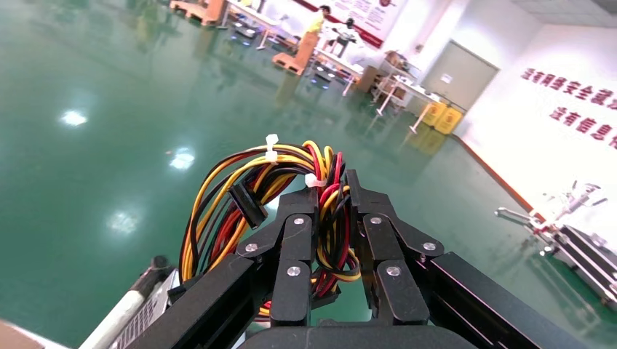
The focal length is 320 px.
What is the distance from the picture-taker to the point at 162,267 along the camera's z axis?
53.7cm

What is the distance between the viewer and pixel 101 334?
429 mm

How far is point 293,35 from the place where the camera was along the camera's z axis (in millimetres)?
7675

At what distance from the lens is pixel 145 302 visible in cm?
49.7

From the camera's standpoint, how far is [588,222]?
493.7cm

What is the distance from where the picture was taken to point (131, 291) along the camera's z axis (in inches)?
19.49
